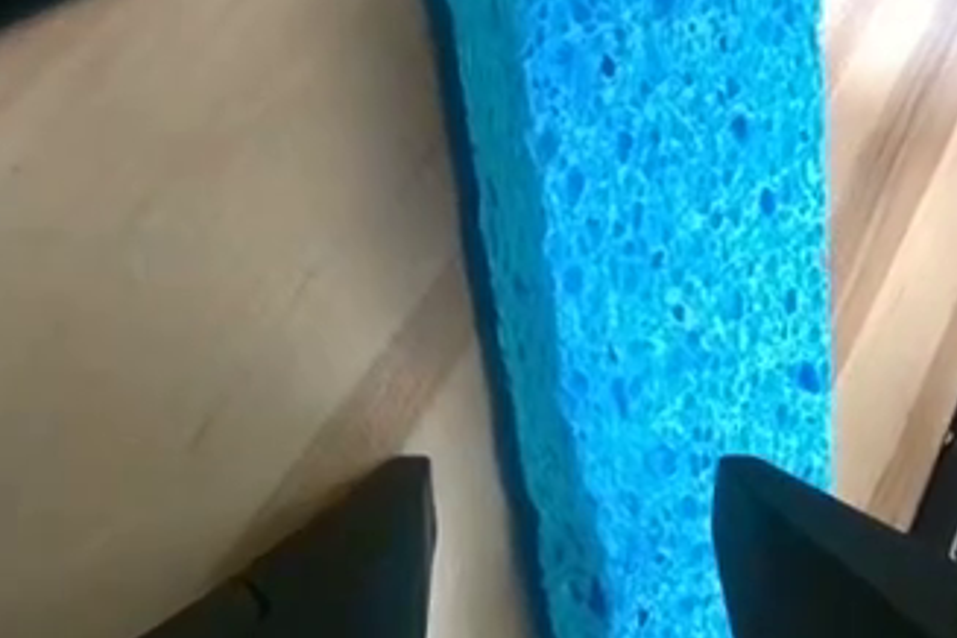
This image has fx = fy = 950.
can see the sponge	true
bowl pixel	not visible
